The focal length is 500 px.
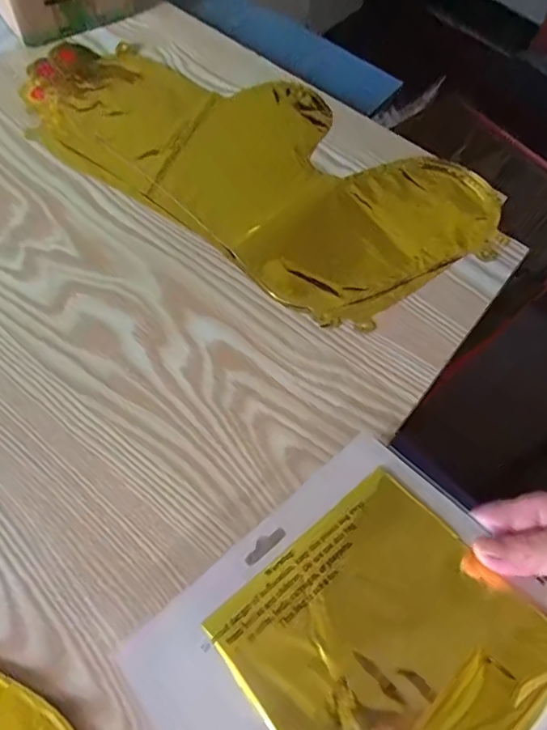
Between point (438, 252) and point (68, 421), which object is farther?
point (438, 252)

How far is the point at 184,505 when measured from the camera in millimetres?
323

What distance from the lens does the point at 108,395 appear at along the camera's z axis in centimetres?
35.3

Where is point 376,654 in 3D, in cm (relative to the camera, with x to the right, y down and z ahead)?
(5.0, 14.1, 24.5)

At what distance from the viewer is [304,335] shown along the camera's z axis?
383 millimetres

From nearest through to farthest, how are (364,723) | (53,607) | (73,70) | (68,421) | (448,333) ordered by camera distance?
1. (364,723)
2. (53,607)
3. (68,421)
4. (448,333)
5. (73,70)

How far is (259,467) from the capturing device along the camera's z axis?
336 mm

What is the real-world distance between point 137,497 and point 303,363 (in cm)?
14.8

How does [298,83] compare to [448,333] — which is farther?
[298,83]

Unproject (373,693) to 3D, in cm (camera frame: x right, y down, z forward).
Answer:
(4.7, 15.3, 23.5)

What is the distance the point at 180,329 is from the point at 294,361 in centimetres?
8.9

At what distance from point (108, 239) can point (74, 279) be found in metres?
0.05

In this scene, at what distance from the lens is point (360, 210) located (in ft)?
1.48

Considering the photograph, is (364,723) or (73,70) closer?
(364,723)

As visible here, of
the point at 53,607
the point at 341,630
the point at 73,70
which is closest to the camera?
the point at 341,630

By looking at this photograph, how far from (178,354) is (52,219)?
0.17 metres

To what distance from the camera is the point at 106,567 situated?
1.000ft

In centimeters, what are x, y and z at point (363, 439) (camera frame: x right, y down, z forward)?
(5.9, 4.9, 32.9)

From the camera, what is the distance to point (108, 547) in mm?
310

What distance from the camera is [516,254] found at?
0.43 metres

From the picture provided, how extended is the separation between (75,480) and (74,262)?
0.575 ft

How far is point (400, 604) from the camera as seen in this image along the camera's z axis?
0.26 metres

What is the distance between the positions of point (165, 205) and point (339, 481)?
0.28 meters
